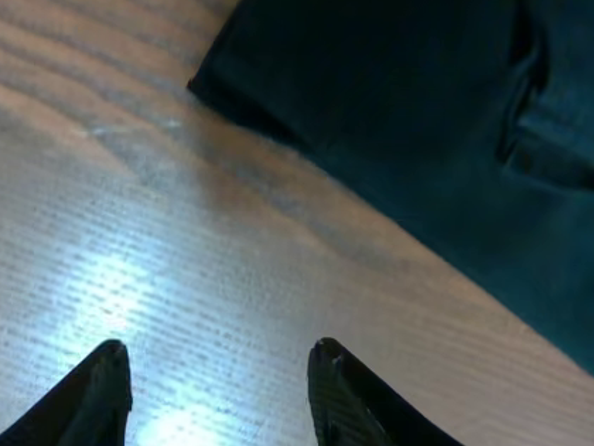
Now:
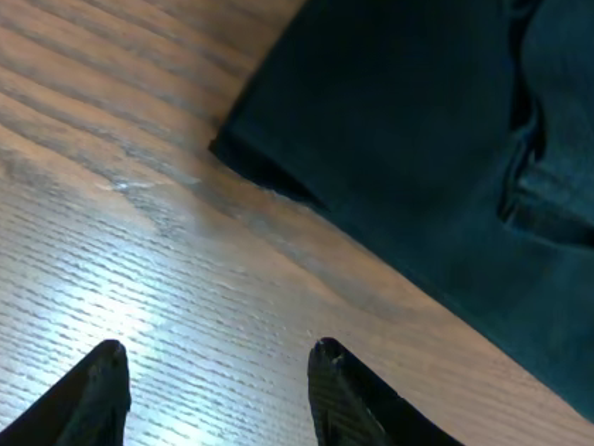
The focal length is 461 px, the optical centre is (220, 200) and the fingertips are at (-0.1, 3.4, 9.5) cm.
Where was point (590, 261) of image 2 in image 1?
out of view
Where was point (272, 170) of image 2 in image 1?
[257, 112]
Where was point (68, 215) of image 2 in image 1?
[43, 163]
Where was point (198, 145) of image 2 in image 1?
[177, 85]
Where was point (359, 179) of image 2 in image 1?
[350, 120]
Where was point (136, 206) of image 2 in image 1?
[114, 152]
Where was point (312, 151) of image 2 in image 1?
[299, 91]
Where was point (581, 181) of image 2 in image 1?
[586, 120]
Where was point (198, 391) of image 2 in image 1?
[183, 345]
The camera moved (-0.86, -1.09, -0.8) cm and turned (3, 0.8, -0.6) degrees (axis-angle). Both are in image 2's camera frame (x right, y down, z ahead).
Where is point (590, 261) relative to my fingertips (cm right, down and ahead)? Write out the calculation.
Match in image 1: out of view, so can't triangulate
Estimated depth ≈ 17.4 cm
Right of the camera ≈ 14.2 cm
Down from the camera ≈ 2.3 cm
Offset = (right, down, depth) − fingertips = (14.2, 2.3, 17.4) − (-0.1, 3.4, 9.5) = (14.3, -1.1, 7.9) cm
Between the fingers? no
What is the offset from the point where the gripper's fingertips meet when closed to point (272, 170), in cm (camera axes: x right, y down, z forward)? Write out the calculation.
Match in image 1: (257, 112)
Lens distortion: small
With the camera's turn undone = (257, 112) rotated by (-3, -0.8, 0.6) degrees = (251, 137)
Parallax in y = 137 − 170 = -33 px
Pixels from centre = 137 − 200 = -63 px
Depth = (focal length × move down − pixels from centre × move ahead) / parallax = (461 × (-1.09) − (-63) × (-0.8)) / (-33) = (-502.49 − 50.4) / (-33) = -552.89 / (-33) = 16.8 cm
Right of the camera = (x − centre x) × depth / focal length = (272 − 220) × 16.8 / 461 = 1.9 cm
Down from the camera = (y − centre y) × depth / focal length = (170 − 200) × 16.8 / 461 = -1.1 cm
Offset = (right, down, depth) − fingertips = (1.9, -1.1, 16.8) − (-0.1, 3.4, 9.5) = (2.0, -4.5, 7.3) cm
Between the fingers? no
